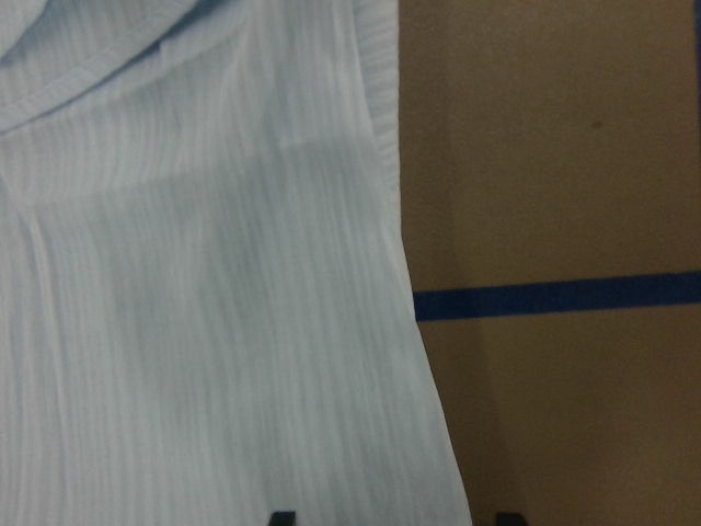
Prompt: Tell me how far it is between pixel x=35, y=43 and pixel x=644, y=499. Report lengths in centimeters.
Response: Approx. 25.1 cm

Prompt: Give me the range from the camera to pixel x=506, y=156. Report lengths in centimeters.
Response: Approx. 15.6 cm

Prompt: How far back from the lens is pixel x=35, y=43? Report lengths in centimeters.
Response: Approx. 17.4 cm

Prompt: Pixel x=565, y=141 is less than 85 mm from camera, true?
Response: No

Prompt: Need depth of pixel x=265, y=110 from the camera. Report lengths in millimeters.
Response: Approx. 161 mm

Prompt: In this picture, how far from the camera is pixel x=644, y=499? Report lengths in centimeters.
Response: Approx. 15.7 cm

